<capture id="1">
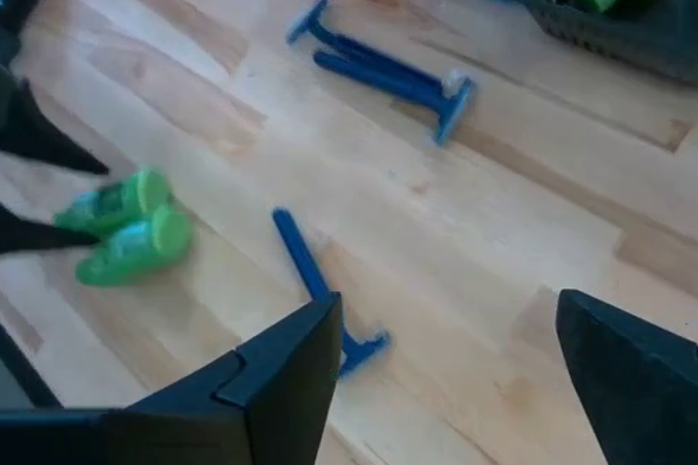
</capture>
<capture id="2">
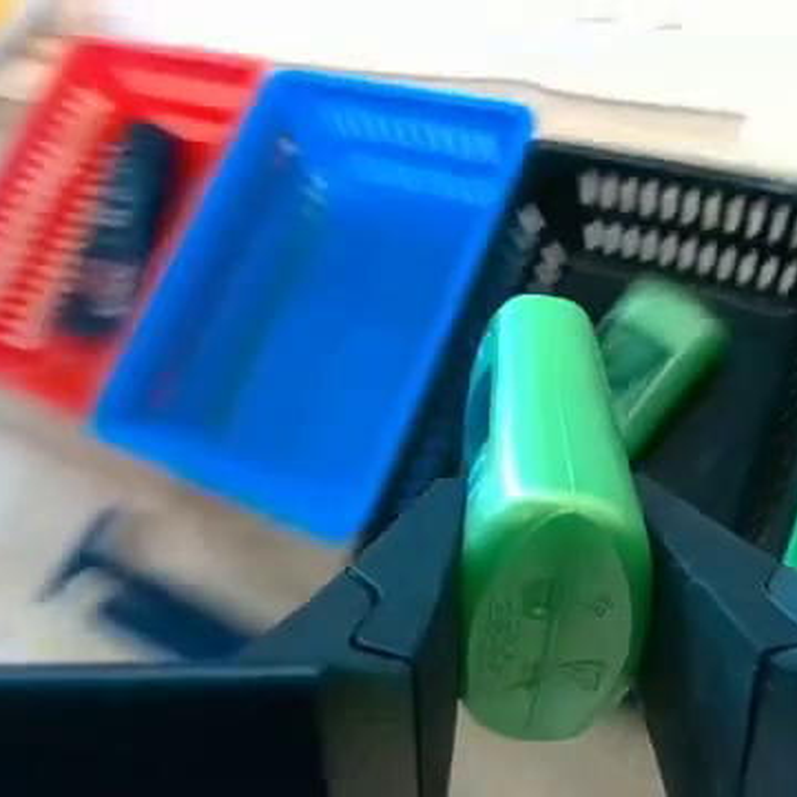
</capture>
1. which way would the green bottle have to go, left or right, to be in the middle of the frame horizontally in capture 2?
left
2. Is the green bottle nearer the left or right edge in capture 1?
left
